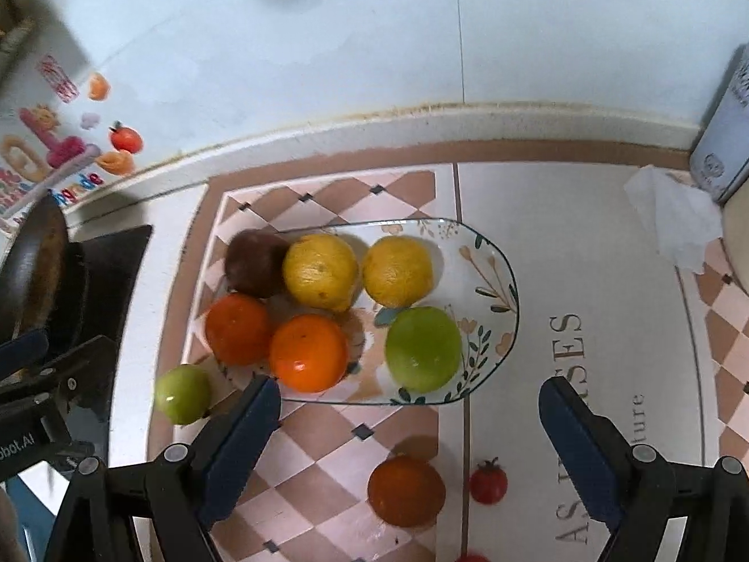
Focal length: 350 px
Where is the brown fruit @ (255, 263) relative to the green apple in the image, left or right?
Left
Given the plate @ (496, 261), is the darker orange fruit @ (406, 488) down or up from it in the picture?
Down
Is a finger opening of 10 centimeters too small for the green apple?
No
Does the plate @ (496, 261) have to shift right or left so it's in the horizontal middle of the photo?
Left
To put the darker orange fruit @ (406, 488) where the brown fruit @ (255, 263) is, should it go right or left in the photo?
Left
